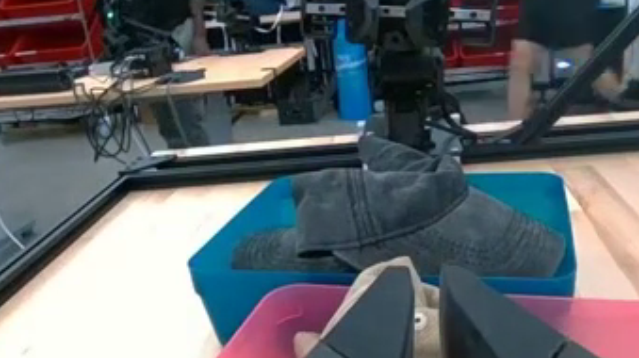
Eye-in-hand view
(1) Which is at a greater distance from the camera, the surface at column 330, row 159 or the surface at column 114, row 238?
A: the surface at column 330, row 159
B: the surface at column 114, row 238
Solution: A
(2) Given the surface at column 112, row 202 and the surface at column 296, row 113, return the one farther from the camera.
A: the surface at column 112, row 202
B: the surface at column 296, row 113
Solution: B
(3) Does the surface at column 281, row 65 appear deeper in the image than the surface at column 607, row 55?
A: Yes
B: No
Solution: A
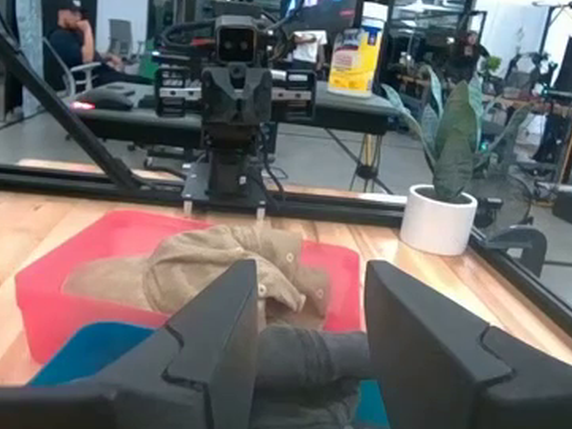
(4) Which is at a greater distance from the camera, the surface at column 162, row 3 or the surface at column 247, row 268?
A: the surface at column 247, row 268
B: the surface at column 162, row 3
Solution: B
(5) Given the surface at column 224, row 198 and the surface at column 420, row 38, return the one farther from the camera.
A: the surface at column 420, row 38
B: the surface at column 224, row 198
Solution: A
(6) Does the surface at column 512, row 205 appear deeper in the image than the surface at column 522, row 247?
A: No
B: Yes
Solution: B
